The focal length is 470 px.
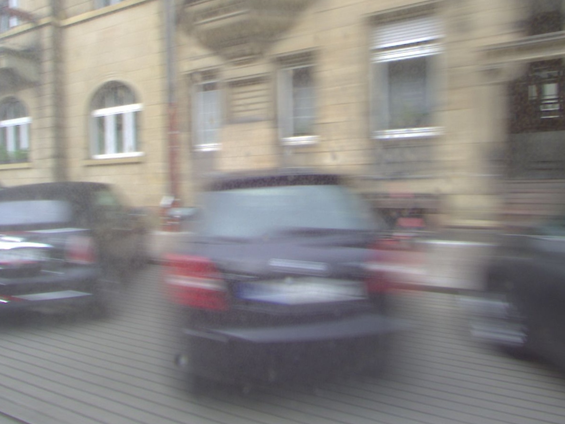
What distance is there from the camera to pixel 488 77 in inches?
301

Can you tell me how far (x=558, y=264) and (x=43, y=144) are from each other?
12.7 metres

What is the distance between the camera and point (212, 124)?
1056 centimetres

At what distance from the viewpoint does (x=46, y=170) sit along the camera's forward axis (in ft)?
40.6

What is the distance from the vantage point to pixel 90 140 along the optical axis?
479 inches

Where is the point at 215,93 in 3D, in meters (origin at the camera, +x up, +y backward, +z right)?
(2.60, -10.47, -1.53)

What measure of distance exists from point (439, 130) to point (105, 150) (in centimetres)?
859

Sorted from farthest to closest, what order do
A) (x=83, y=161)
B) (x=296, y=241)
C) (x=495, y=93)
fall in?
(x=83, y=161), (x=495, y=93), (x=296, y=241)

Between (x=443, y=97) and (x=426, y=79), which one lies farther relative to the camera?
(x=426, y=79)

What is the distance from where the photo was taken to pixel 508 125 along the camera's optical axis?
9.88 metres

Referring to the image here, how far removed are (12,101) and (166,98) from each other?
608cm

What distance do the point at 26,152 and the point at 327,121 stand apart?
9.10 meters

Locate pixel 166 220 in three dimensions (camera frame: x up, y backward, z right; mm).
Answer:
(-185, -10725, -2719)

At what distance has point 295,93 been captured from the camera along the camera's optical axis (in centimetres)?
989

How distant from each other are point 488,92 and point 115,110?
8787 mm

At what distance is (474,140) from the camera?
7.68m

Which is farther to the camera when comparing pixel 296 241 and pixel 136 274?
pixel 136 274

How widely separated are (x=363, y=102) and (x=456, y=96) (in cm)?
156

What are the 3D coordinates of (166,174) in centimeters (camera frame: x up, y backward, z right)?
(85, -1086, -277)

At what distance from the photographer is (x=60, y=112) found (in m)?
12.3

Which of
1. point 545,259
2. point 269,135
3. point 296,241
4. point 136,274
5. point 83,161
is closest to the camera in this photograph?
point 296,241

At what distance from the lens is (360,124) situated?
854cm

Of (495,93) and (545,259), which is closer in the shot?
(545,259)
